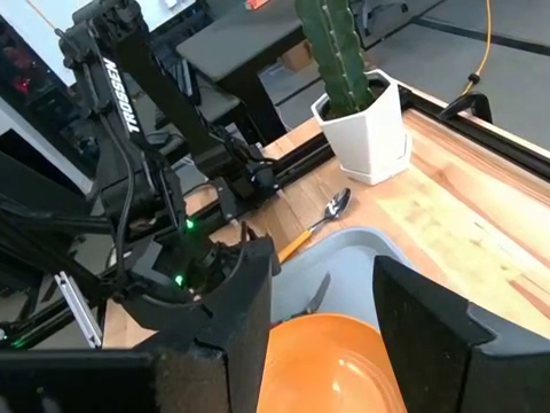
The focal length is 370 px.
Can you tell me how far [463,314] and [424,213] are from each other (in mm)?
505

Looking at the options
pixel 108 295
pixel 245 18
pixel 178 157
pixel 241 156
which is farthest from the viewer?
pixel 245 18

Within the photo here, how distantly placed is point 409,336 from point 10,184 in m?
3.509

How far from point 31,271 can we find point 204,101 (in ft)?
8.609

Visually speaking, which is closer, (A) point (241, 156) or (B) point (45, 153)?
(A) point (241, 156)

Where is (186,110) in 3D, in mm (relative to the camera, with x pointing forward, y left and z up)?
(568, 134, 146)

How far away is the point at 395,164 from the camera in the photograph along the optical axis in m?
0.612

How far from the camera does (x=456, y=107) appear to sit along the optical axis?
2.038ft

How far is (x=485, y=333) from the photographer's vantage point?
2.39 inches

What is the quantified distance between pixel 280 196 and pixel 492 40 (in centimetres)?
239.7

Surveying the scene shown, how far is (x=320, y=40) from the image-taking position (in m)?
0.525

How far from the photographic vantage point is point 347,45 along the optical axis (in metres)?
0.524

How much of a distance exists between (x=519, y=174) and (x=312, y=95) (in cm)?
255.0

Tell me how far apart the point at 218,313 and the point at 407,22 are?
362.1cm

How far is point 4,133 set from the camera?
3183 millimetres

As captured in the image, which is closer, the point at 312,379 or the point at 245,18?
the point at 312,379

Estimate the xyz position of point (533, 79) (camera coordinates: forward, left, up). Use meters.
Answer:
(1.903, -1.392, 0.683)

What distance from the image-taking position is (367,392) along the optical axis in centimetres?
40.2

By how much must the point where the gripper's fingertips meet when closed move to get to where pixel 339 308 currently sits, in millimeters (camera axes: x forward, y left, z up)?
(388, -73, -119)

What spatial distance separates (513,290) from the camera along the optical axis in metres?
0.402

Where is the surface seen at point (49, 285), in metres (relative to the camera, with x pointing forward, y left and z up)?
(2.841, 1.695, -0.591)

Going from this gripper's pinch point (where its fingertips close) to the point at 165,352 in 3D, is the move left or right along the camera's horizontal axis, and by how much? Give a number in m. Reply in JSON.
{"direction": "left", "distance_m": 0.027}

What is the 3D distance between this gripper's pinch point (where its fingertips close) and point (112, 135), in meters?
0.351

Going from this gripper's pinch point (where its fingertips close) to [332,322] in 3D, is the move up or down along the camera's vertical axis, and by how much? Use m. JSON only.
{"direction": "down", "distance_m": 0.123}

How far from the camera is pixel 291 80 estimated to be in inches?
130.31

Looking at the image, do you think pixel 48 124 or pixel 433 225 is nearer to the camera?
pixel 433 225

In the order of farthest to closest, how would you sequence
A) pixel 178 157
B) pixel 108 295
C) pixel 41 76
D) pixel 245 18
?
pixel 41 76, pixel 245 18, pixel 178 157, pixel 108 295
